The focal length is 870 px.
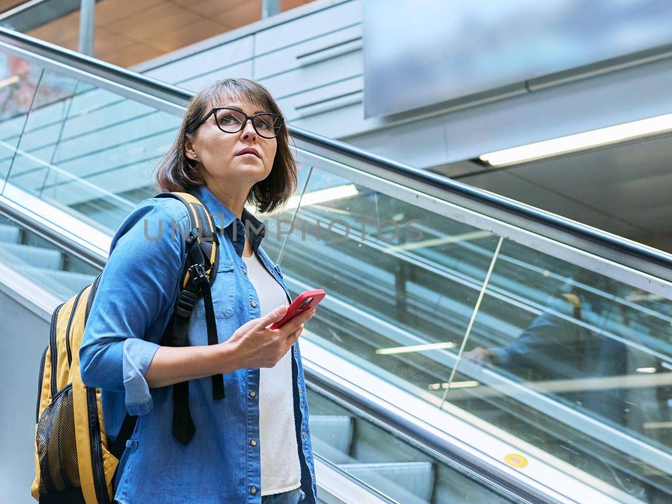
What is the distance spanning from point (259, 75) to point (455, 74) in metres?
2.16

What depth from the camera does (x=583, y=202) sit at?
771cm

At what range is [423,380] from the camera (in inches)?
128

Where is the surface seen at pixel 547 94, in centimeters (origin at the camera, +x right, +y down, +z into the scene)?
(146, -110, 610)

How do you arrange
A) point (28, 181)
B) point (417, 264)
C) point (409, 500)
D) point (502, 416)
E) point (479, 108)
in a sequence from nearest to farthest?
point (409, 500)
point (502, 416)
point (417, 264)
point (28, 181)
point (479, 108)

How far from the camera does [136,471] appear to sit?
1258mm

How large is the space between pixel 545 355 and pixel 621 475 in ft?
1.92

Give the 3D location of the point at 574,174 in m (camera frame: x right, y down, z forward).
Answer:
(1.83, -0.60, 6.81)

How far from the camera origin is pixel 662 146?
6093mm

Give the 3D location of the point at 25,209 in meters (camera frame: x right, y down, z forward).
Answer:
(-1.31, -0.18, 3.58)

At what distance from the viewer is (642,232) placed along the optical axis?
346 inches

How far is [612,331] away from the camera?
3.09 m

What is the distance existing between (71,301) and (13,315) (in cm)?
162

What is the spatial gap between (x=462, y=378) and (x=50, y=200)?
2369 millimetres

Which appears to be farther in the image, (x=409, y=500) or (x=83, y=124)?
(x=83, y=124)

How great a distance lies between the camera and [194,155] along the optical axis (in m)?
1.54

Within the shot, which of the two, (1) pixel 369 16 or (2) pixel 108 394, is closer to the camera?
(2) pixel 108 394

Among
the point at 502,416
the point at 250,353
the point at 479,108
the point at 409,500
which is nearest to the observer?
the point at 250,353

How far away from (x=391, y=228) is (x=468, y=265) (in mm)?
405

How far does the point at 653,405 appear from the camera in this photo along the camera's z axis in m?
2.90

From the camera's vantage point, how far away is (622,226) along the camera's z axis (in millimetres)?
8579

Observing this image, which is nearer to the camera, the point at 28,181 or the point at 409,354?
the point at 409,354

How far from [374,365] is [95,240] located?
1.42m
